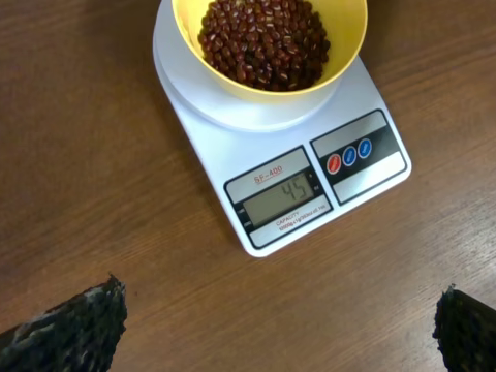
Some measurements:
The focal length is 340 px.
In this image, the farther of the bowl at (346, 40) and the display at (289, 192) from the gripper's fingertips is the bowl.
The vertical direction in the picture that takes the white scale at (301, 158) to the bowl at (346, 40) is up.
Increasing the gripper's distance from the white scale at (301, 158) requires a lateral move to the left.
